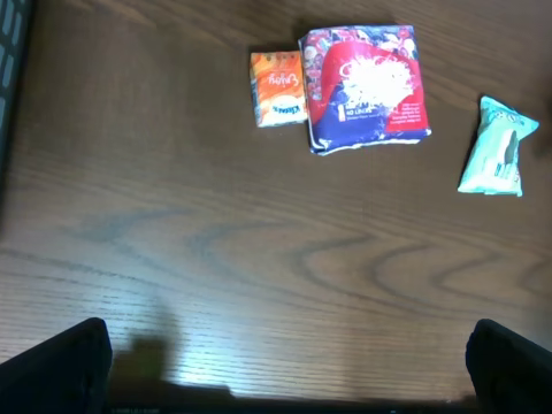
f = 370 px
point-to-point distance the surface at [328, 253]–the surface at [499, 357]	14.2 in.
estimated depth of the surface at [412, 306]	18.4 in.
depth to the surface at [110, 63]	15.2 in.
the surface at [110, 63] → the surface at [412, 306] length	17.5 in.
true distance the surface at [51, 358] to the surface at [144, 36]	15.4 in.
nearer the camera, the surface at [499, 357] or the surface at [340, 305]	The surface at [499, 357].
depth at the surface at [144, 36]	15.4 in.
